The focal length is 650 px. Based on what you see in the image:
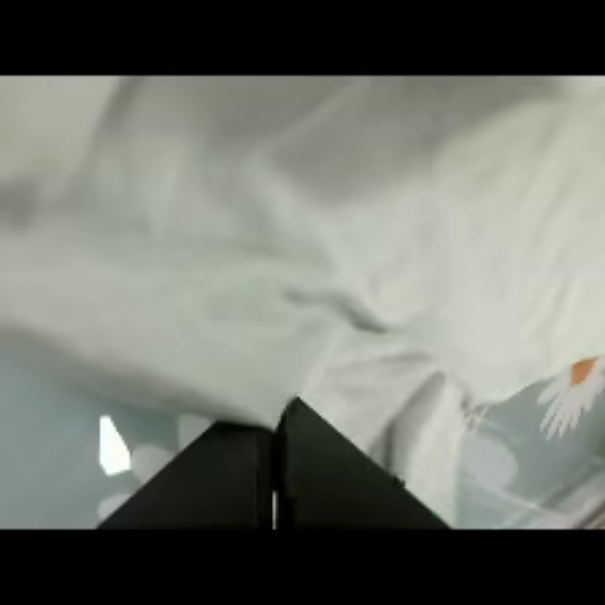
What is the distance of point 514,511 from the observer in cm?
46.1

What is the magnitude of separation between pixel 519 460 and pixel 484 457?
2.00 inches

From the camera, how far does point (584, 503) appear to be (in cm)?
55.2

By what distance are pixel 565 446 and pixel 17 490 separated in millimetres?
413

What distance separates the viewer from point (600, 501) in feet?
1.895

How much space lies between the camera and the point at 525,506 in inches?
18.51

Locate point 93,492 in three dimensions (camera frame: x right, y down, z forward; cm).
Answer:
(-6.5, 6.2, 22.5)

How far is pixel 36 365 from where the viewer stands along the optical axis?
193 mm

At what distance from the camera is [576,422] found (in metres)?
0.488

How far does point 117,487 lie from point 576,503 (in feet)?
1.461

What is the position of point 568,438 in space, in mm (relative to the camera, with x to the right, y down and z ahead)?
(215, 95, 487)

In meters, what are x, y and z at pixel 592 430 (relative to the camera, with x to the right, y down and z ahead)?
(0.247, 0.094, 0.516)

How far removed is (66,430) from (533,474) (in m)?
0.364

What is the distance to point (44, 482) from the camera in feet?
0.692

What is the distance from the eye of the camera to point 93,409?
0.692ft

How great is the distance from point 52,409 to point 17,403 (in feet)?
0.038

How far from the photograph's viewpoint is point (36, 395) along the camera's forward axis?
197 millimetres

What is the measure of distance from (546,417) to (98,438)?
33.8cm
